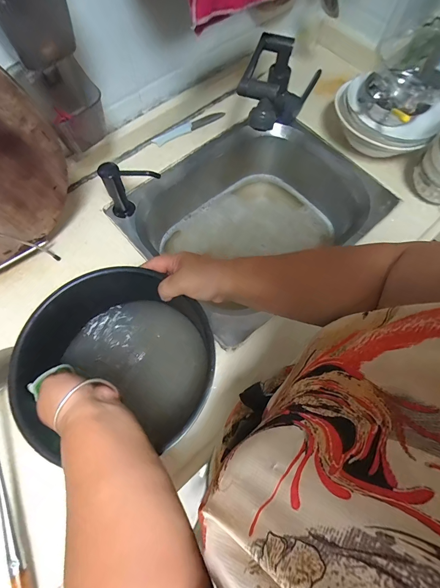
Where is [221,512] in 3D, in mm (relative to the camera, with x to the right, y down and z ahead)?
(1, 154, 211)

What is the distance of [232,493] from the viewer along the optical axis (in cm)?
21.7

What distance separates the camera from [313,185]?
2.562 feet

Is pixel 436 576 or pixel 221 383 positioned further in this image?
pixel 221 383

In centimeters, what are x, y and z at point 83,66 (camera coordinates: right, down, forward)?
(-25.3, -42.0, 55.4)

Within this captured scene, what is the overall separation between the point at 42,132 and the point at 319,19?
0.797 m

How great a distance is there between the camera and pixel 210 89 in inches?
29.81

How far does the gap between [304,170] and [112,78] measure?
1.563 feet

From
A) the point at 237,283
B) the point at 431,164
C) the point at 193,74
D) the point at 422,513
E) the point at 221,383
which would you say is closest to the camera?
the point at 422,513

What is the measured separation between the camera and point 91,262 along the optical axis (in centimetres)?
59.3

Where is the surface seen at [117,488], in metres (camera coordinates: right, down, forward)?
(-0.081, 0.153, 0.236)

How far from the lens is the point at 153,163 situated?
2.279ft

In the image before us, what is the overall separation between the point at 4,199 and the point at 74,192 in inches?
9.02

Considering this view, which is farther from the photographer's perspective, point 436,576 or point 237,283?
point 237,283

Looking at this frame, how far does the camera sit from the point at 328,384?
24.7 centimetres

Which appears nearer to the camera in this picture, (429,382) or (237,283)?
(429,382)

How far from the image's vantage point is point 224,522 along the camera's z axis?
0.202m

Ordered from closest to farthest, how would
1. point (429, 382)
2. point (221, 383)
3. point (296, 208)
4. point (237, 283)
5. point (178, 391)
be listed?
point (429, 382), point (237, 283), point (178, 391), point (221, 383), point (296, 208)

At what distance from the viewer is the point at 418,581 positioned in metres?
0.117

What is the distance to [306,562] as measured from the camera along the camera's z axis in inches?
5.70

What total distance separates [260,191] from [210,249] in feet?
0.766

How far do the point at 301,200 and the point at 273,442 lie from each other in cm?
72.2

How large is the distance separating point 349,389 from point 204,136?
27.38 inches
